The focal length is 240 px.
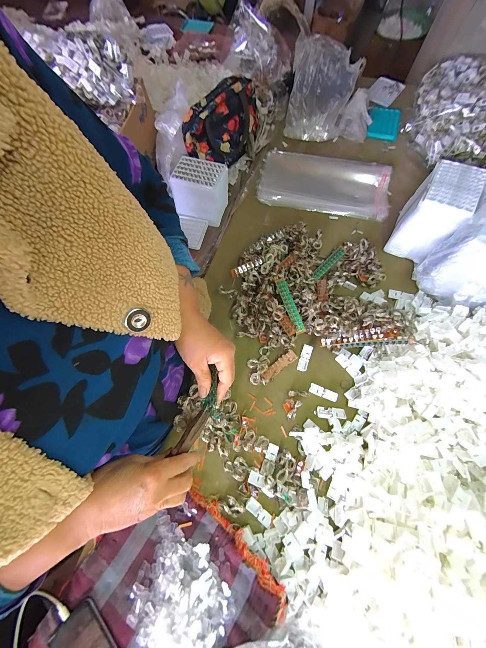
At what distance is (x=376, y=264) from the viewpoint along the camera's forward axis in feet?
1.821

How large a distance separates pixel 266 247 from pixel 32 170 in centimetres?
44.7

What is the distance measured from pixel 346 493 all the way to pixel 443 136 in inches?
33.58

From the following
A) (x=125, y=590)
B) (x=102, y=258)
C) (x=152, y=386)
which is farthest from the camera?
(x=125, y=590)

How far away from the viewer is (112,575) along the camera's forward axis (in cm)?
39.2

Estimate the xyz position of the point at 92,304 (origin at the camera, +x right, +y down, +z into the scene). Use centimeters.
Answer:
(-13.0, -1.7, 20.8)

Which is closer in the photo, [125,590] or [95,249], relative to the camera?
[95,249]

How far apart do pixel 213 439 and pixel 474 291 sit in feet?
1.895

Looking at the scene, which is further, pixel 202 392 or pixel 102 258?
pixel 202 392

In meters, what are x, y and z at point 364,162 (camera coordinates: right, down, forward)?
(0.333, -0.440, 0.660)

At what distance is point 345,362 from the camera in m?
0.507

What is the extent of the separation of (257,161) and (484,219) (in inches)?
22.30

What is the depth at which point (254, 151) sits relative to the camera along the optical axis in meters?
0.731

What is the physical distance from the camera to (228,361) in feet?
1.051

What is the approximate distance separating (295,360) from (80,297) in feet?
1.351

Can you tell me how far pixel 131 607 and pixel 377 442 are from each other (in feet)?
1.560

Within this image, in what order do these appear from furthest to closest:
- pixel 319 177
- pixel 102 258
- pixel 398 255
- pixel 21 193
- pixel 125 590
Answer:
pixel 319 177 > pixel 398 255 > pixel 125 590 > pixel 102 258 > pixel 21 193

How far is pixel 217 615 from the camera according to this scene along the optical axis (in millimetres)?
369

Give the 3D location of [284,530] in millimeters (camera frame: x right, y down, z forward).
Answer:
(71, 349, 408)

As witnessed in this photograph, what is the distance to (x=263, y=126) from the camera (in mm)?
723

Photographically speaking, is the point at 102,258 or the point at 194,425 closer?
the point at 102,258

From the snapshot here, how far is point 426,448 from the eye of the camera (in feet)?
1.364

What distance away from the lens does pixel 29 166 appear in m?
0.163
